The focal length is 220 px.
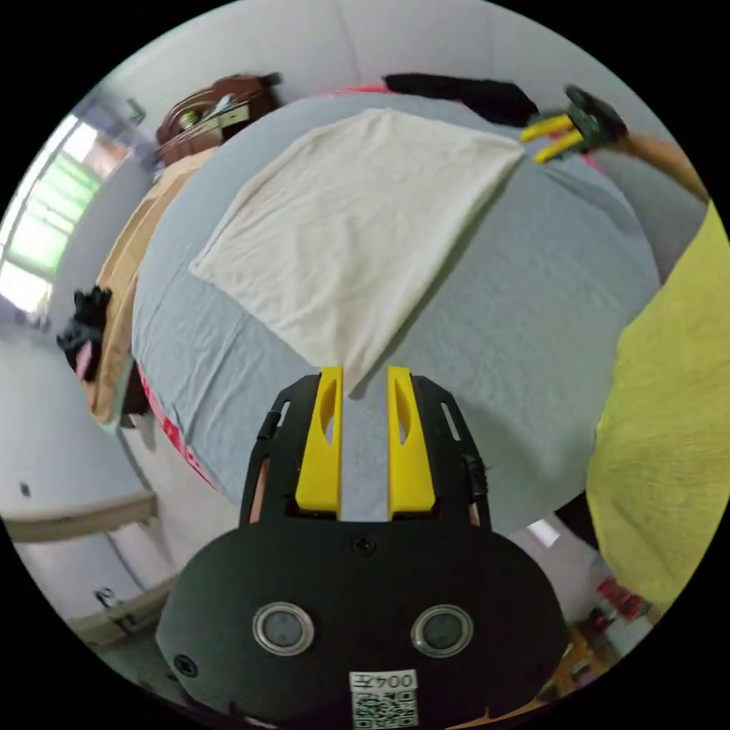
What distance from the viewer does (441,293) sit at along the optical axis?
0.814 ft

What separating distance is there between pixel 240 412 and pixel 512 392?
0.346 metres

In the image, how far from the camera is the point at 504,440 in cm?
20.9

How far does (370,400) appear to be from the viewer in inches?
9.57

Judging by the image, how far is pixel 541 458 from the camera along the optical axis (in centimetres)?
19.5

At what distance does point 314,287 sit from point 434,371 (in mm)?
183

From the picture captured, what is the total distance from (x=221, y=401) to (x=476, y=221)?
456 mm

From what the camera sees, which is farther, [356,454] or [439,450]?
[356,454]

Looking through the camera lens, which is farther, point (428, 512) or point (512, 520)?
point (512, 520)

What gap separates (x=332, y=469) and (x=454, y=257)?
0.933 feet

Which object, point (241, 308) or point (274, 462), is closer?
point (274, 462)

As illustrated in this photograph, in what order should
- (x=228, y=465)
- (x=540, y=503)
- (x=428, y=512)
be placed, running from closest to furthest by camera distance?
(x=428, y=512) → (x=540, y=503) → (x=228, y=465)

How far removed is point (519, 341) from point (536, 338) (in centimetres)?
2.7

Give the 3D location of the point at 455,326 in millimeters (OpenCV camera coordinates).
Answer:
(105, -45, 239)

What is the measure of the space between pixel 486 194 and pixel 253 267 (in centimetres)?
38.9

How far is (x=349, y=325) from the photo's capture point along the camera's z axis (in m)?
0.260

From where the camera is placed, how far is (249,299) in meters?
0.290

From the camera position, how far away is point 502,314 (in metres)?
0.231

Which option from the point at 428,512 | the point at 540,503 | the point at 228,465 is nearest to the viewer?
the point at 428,512

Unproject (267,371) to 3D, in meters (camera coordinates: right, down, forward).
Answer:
(-0.129, 0.008, 0.270)

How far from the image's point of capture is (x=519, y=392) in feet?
0.702

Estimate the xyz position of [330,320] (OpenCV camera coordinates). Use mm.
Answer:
(-43, -54, 264)

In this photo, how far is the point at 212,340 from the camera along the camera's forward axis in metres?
0.297
